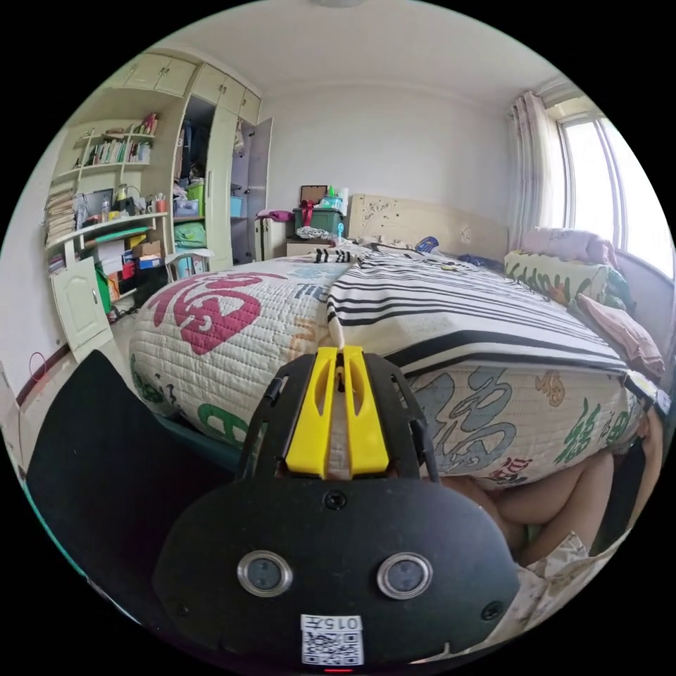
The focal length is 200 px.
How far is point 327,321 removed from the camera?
0.866ft

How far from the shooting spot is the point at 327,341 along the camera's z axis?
0.246 meters

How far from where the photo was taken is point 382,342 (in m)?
0.226

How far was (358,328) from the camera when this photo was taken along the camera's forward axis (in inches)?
9.94

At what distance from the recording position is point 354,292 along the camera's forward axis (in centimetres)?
32.1
